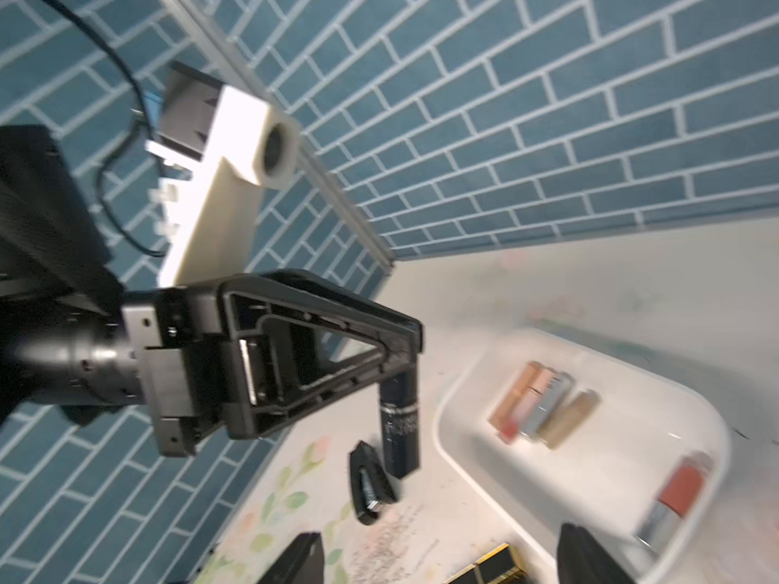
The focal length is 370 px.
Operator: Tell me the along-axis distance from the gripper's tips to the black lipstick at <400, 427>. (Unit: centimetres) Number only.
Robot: 8.7
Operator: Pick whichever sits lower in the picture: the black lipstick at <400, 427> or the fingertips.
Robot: the fingertips
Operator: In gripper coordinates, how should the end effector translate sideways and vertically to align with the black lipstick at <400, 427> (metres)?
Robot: 0.017 left, 0.037 down
